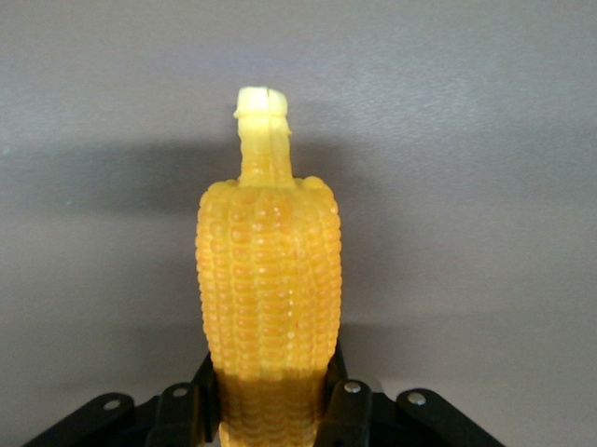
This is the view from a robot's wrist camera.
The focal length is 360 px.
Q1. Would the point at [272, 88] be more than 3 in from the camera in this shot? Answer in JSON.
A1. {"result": true}

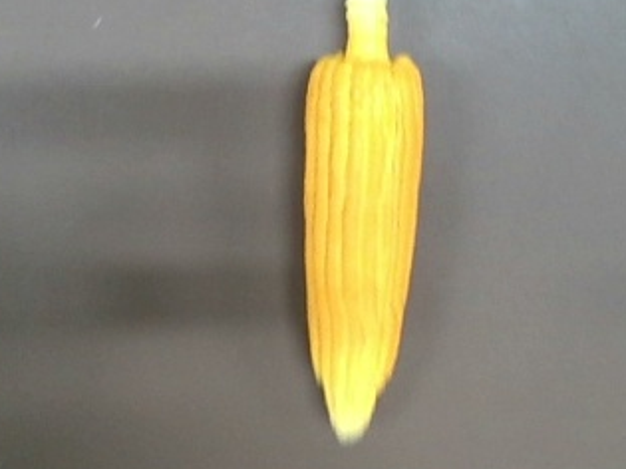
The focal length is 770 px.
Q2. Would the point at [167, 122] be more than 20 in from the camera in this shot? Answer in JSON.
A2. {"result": false}

